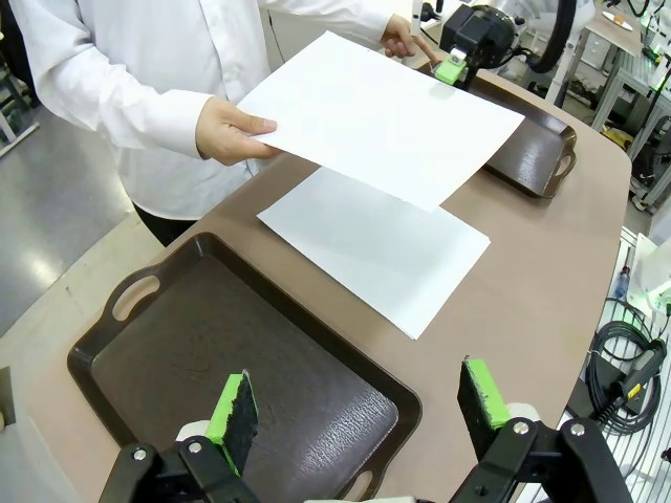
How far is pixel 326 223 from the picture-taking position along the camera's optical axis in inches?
22.42

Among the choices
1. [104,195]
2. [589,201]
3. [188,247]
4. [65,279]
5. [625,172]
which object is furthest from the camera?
[104,195]

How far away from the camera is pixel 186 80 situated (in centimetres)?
49.9

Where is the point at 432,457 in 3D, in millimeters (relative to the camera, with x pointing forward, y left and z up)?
(396, -115, -237)

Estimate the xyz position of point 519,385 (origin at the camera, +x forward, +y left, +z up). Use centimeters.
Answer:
(44.4, -24.4, -17.0)

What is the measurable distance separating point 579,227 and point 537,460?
0.650 m

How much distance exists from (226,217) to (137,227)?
1.223 metres

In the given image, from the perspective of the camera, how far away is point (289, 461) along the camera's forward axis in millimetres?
385

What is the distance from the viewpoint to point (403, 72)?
0.454 m

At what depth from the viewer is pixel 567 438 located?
3.17 inches

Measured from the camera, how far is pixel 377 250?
54.7 centimetres

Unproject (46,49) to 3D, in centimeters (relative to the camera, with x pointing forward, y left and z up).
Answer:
(33.6, 37.8, 27.1)

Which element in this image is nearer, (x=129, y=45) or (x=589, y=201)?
(x=129, y=45)

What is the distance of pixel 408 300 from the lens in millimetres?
506

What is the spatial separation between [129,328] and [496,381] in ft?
1.628

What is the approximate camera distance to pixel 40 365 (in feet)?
3.855

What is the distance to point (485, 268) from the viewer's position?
539mm

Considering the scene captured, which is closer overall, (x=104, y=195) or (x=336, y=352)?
(x=336, y=352)

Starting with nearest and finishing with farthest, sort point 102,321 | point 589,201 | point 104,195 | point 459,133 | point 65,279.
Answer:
point 459,133
point 102,321
point 589,201
point 65,279
point 104,195

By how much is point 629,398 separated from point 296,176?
0.737 m

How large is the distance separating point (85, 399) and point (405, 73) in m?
0.609

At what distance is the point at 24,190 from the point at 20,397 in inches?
49.80

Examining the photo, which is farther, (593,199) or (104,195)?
(104,195)
